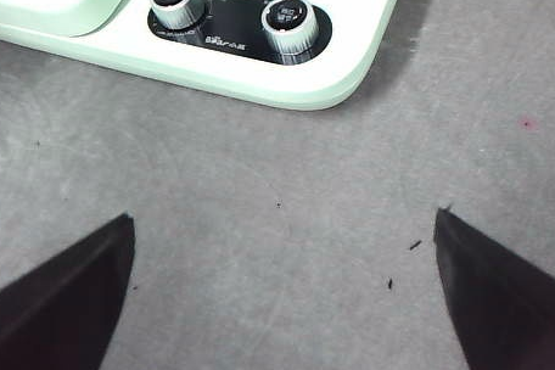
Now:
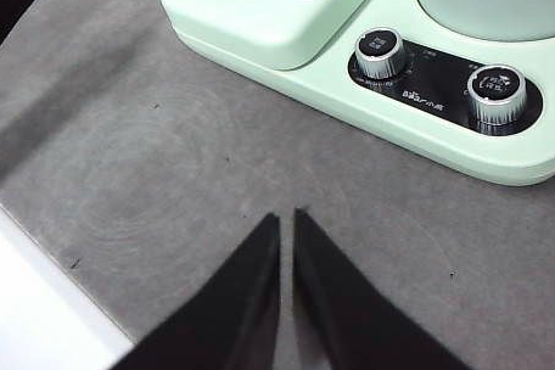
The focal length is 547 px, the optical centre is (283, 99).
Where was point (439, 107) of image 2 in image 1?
[242, 47]
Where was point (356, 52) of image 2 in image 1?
[152, 5]
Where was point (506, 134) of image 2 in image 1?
[305, 61]
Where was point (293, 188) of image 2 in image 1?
[115, 157]
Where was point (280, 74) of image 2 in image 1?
[77, 42]
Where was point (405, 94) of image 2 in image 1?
[208, 40]
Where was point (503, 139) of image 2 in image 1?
[303, 66]
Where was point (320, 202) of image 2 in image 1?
[145, 166]
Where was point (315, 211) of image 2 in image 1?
[142, 175]
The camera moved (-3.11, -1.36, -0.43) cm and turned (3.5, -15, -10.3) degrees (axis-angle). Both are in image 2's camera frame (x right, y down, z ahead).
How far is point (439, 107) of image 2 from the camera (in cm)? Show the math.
Same point in image 1: (242, 47)
Lens distortion: small
Without the rotation = (242, 47) rotated by (-3.5, 15, 10.3) degrees = (393, 86)
Parallax in x = 393 − 439 = -46 px
Pixels from centre = 393 − 283 = 110 px
Depth = (focal length × move right − pixels from centre × move ahead) ÷ parallax = (547 × (-3.11) − 110 × (-0.43)) ÷ (-46) = (-1701.17 − (-47.3)) ÷ (-46) = -1653.87 ÷ (-46) = 36.0 cm
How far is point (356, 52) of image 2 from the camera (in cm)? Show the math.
Same point in image 1: (152, 5)
Lens distortion: small
Without the rotation = (152, 5) rotated by (-3.5, 15, 10.3) degrees = (313, 32)
Parallax in x = 313 − 356 = -43 px
Pixels from centre = 313 − 283 = 30 px
Depth = (focal length × move right − pixels from centre × move ahead) ÷ parallax = (547 × (-3.11) − 30 × (-0.43)) ÷ (-43) = (-1701.17 − (-12.9)) ÷ (-43) = -1688.27 ÷ (-43) = 39.3 cm
